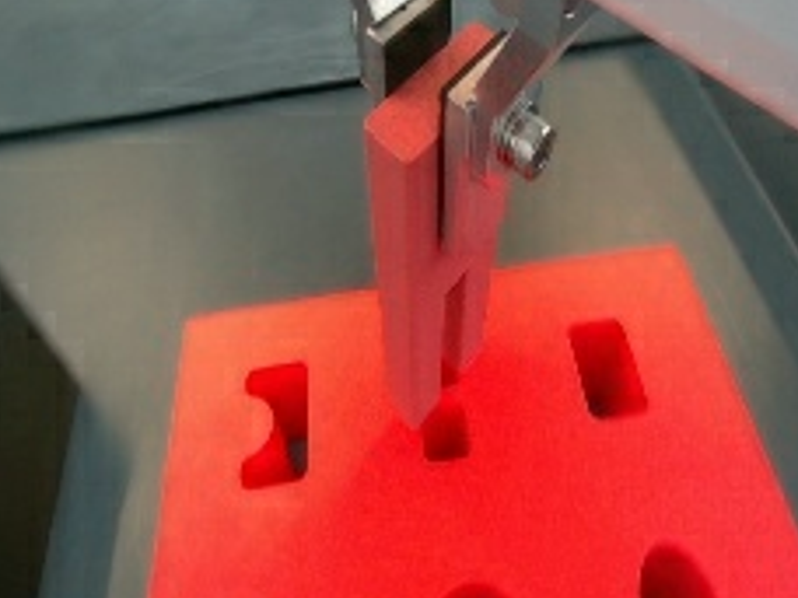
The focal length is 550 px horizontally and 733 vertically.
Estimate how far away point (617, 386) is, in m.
0.244
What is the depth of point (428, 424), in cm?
22.4
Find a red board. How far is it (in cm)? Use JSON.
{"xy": [600, 505], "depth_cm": 19.9}
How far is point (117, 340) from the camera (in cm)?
30.9
